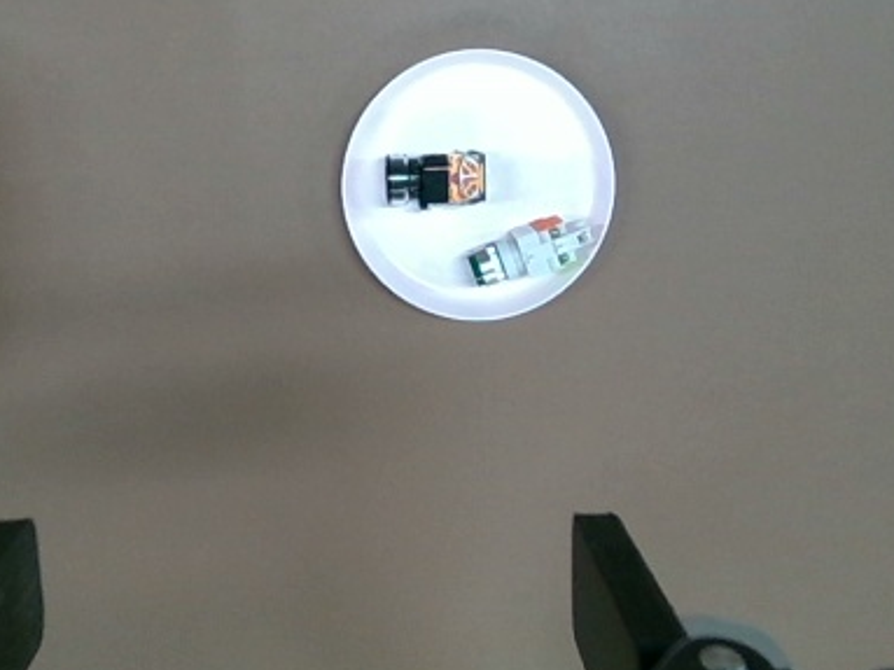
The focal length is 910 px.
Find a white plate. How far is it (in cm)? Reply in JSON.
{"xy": [491, 101], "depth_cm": 61.9}
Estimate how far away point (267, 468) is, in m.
0.654
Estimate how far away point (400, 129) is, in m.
0.621
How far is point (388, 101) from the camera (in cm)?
61.5
